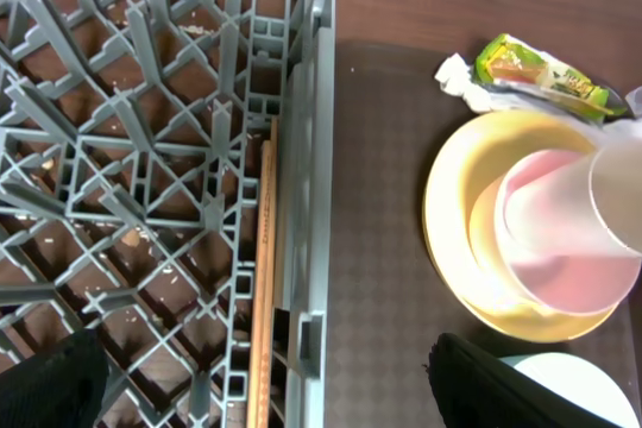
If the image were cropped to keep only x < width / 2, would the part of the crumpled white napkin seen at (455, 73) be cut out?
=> yes
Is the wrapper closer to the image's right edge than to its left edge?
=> yes
